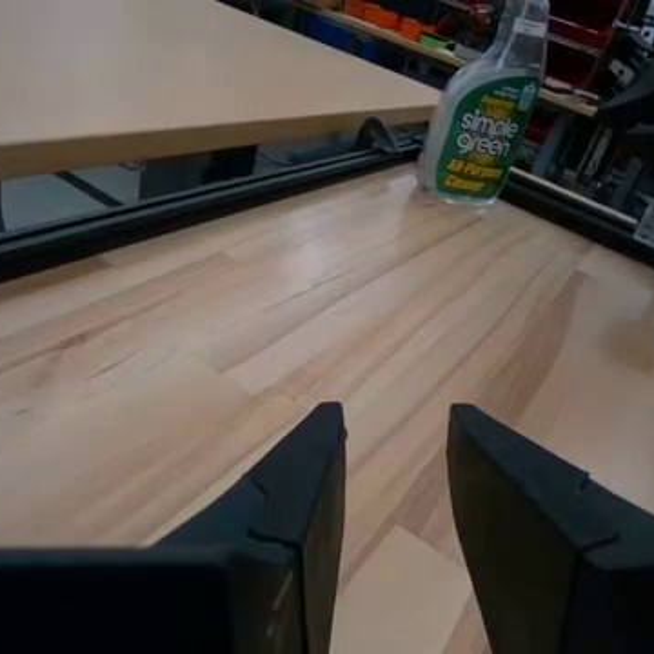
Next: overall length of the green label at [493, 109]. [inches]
5.0
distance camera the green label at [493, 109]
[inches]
24.6
